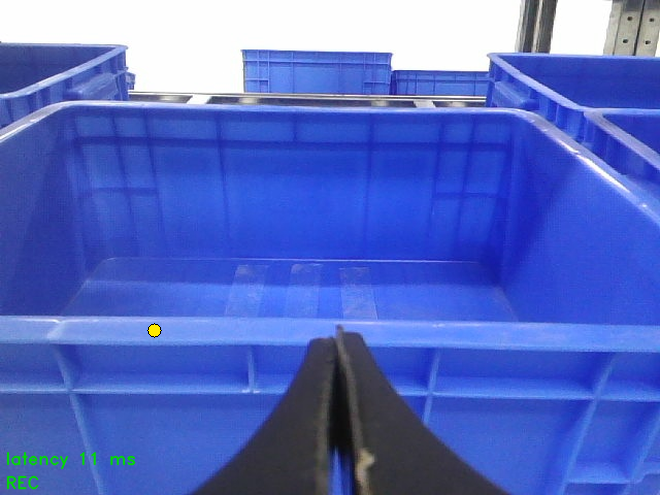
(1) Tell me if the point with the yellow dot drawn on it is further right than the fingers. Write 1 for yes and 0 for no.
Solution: 0
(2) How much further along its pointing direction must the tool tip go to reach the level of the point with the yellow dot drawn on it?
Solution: 6 centimeters
